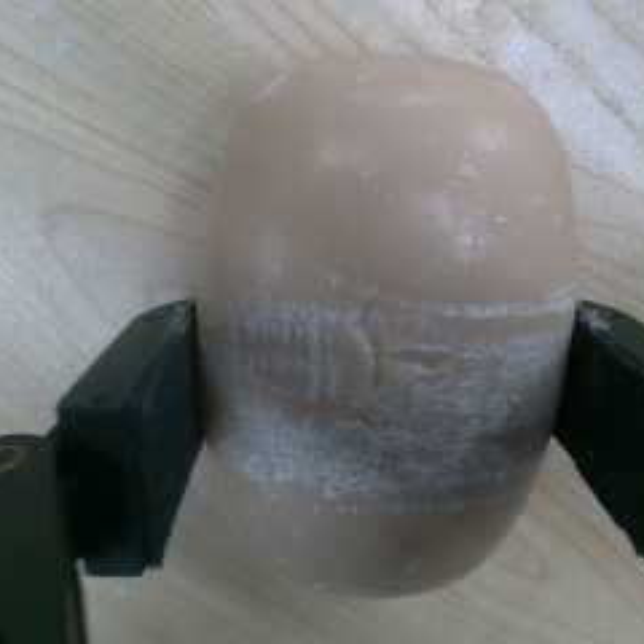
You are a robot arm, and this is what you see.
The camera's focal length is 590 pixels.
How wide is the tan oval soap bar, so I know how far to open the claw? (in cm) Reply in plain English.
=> The tan oval soap bar: about 5.0 cm.
